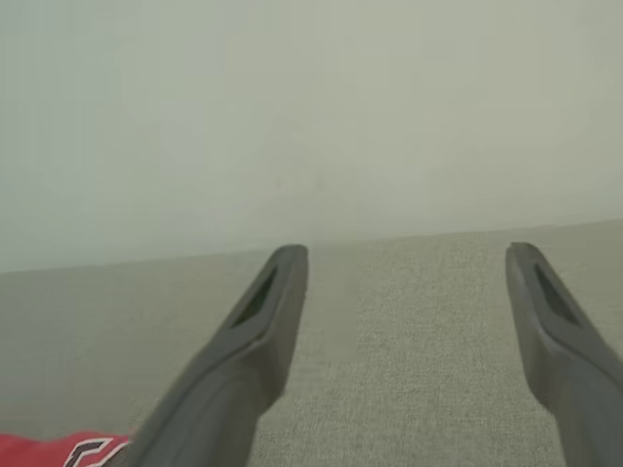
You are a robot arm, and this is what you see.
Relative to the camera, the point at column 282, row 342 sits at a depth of 9.0 cm.
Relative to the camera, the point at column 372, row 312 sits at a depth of 33.6 cm.
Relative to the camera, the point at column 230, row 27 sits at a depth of 54.9 cm.
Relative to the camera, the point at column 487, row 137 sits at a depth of 52.7 cm.
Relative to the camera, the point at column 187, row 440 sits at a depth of 7.0 cm.
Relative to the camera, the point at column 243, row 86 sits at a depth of 57.7 cm.
